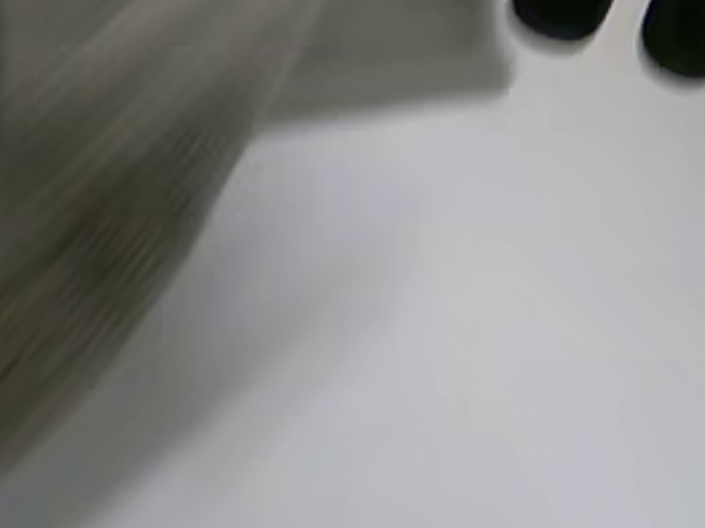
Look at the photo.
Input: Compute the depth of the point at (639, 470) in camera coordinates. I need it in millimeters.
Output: 369
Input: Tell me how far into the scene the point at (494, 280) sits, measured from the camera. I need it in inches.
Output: 14.4
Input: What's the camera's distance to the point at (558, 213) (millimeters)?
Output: 420
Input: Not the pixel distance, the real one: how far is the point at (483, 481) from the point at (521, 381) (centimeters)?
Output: 4.5
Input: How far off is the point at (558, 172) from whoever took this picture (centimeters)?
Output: 43.9
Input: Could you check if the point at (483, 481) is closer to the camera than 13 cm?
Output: No.
